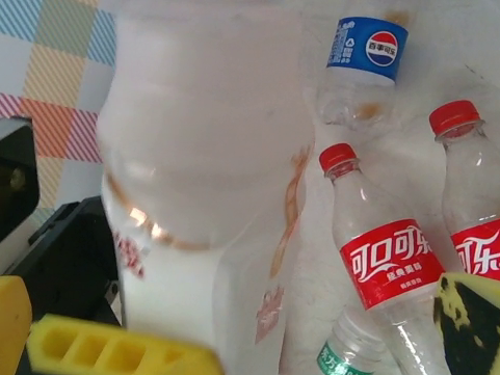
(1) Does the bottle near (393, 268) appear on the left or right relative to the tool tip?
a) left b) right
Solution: b
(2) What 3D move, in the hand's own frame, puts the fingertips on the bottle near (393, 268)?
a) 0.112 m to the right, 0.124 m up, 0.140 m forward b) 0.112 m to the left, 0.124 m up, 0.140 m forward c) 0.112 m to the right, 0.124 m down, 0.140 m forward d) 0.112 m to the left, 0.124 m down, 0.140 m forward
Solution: c
